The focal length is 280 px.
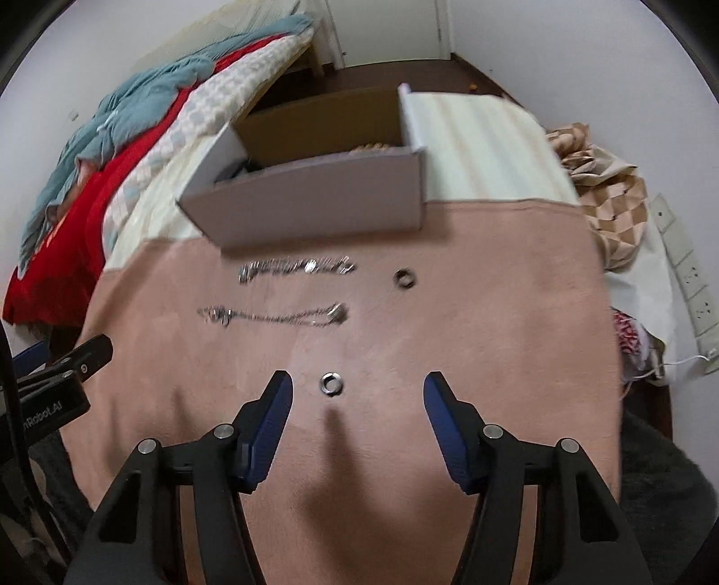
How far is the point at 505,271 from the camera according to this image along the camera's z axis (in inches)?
6.77

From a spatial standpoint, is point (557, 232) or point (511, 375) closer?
point (511, 375)

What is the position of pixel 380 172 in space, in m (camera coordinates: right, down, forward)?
(0.014, -0.080, 0.154)

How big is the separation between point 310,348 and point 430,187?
0.541ft

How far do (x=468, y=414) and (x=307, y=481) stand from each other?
0.112 m

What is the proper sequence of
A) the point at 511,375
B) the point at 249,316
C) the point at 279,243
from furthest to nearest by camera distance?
the point at 279,243 → the point at 249,316 → the point at 511,375

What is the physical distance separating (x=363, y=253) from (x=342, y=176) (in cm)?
6.0

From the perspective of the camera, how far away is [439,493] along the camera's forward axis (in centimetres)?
12.2

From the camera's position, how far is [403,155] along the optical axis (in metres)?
0.140

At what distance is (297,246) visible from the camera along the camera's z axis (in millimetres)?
213

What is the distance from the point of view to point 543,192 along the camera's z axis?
196 millimetres

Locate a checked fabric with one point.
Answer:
(602,189)

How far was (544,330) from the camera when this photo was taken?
0.149 metres

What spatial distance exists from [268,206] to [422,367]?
14.9 centimetres

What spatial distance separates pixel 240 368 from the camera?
177 millimetres

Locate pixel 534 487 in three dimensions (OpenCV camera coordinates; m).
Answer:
(0.102, 0.104, 0.109)

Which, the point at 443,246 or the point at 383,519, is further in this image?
the point at 443,246

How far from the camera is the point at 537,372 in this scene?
139mm
